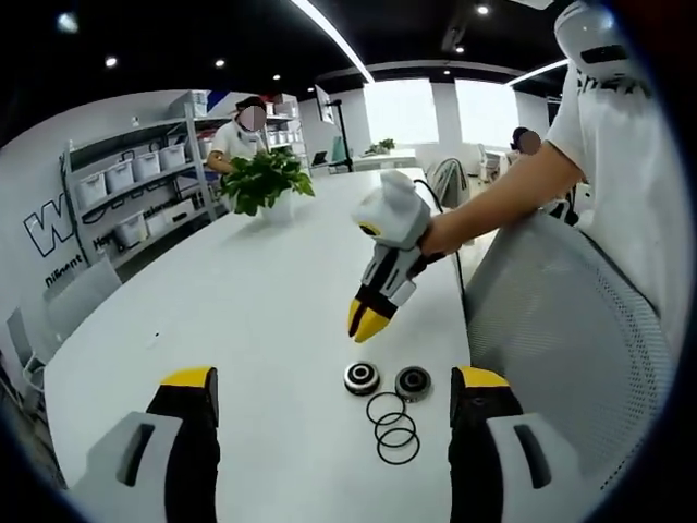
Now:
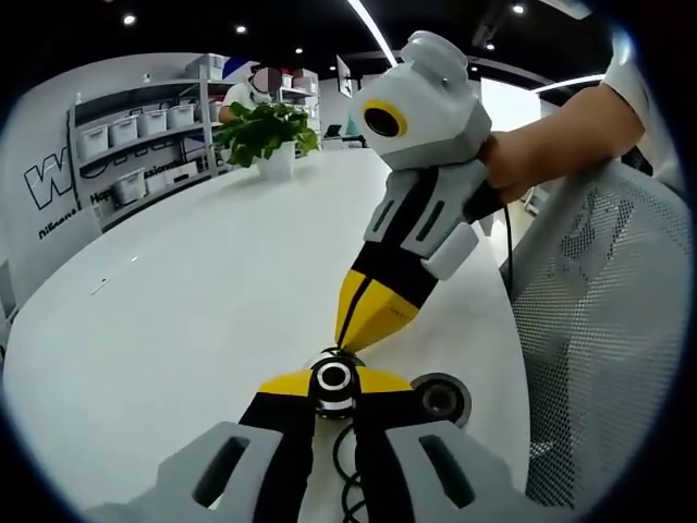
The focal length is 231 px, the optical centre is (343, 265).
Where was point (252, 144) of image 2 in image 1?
[255, 194]
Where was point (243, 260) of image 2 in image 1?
[282, 308]
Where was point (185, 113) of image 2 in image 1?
[176, 154]
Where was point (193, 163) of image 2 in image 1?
[189, 201]
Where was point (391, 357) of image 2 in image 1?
[388, 358]
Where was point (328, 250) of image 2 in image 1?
[341, 294]
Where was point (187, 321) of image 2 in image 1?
[258, 355]
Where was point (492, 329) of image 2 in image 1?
[449, 335]
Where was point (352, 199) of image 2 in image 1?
[350, 244]
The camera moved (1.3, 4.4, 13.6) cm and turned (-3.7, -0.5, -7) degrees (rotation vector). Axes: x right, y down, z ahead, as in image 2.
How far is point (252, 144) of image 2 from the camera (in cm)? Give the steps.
Same point in image 1: (255, 194)
Lens distortion: too large to triangulate
Depth ≈ 63.6 cm
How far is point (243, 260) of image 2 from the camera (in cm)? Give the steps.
Same point in image 1: (282, 308)
Lens distortion: too large to triangulate
Depth ≈ 27.6 cm
